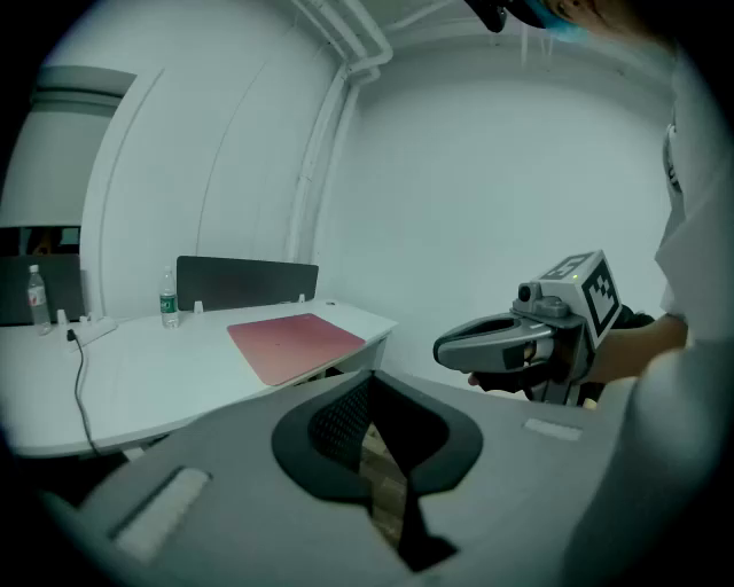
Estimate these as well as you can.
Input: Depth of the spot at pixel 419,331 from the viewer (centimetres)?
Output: 104.6 cm or so.
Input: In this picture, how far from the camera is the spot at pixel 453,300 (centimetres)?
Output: I'd say 94.2 cm.
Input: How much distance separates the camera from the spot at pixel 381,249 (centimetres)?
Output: Its depth is about 114.5 cm.
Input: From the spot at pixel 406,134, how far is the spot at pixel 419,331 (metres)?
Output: I get 1.405 m.
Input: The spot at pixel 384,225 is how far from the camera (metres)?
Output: The spot at pixel 384,225 sits about 1.125 m away.
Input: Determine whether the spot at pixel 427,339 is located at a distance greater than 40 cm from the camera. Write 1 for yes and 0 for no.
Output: 1
